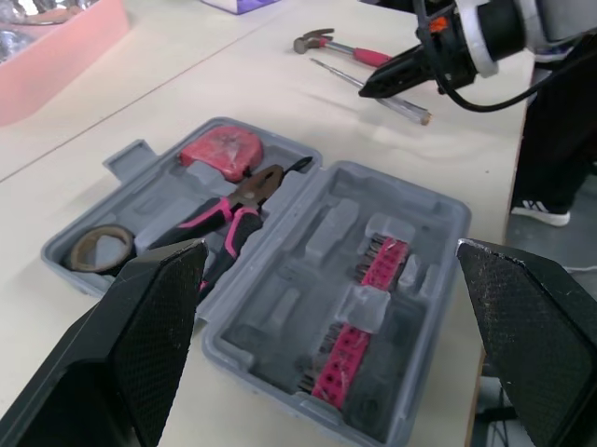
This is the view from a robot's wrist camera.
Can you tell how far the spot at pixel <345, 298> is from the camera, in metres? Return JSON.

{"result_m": 0.234}

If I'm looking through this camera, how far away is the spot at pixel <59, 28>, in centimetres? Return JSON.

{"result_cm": 39.1}

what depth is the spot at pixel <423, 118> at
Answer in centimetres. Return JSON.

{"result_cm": 39.6}

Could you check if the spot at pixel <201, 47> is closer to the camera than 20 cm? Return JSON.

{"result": false}

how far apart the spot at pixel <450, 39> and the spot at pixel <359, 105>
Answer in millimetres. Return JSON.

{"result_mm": 145}

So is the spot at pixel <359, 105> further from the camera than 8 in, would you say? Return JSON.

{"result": true}

